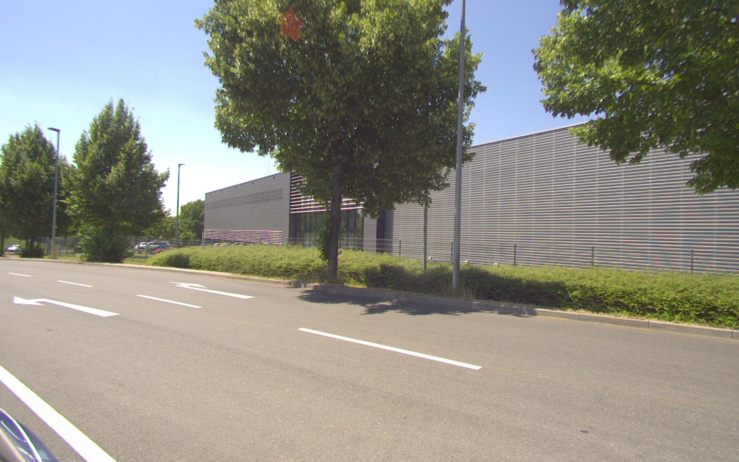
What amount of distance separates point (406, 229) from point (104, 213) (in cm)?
2059

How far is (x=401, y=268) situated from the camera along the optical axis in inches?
637

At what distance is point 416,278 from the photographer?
15102 millimetres

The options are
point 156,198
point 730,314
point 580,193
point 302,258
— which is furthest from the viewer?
point 156,198

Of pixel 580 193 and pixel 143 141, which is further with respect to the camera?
pixel 143 141

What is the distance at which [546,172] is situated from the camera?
79.9ft

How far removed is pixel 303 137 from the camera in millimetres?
12700

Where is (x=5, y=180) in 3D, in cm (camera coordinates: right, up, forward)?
(-2636, 358, 3184)

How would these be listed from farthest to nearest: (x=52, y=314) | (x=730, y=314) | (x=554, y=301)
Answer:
(x=554, y=301)
(x=730, y=314)
(x=52, y=314)

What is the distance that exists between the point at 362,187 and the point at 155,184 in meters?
16.9

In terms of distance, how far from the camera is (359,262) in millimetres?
17378

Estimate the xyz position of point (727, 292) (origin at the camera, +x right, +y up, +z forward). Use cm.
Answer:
(815, -137, 983)

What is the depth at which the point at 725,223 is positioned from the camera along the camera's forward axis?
1752 centimetres

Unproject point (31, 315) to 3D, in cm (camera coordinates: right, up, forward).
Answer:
(-625, -151, 817)

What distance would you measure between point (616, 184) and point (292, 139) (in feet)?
54.0

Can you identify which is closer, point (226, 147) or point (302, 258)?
point (226, 147)

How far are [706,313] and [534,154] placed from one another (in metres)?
16.6

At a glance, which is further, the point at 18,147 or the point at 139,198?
the point at 18,147

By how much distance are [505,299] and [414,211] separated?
21.5m

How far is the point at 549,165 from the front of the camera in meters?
24.3

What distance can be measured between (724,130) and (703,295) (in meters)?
3.95

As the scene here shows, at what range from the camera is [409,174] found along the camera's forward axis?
1458cm

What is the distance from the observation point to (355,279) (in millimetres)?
16781
